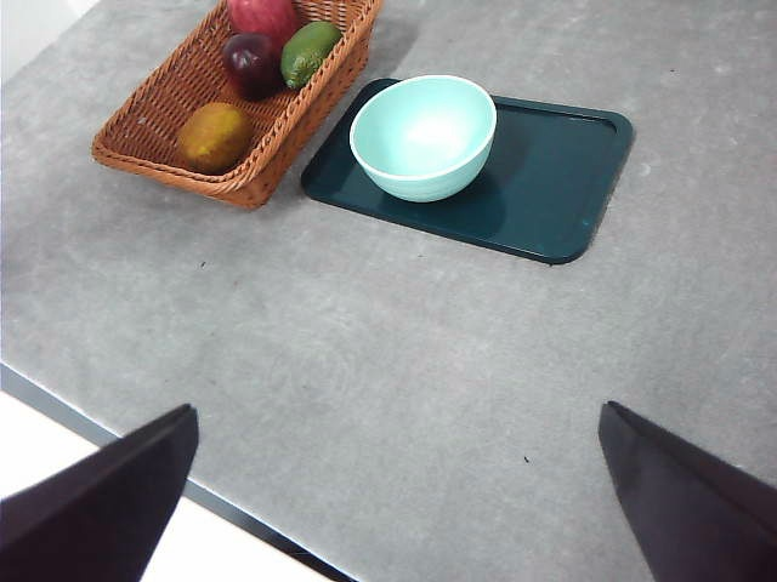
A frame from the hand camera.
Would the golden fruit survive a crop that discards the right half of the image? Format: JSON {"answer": "yes"}
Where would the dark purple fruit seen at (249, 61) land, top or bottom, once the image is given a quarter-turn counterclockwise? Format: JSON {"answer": "bottom"}
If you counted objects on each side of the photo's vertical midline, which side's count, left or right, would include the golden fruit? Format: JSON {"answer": "left"}
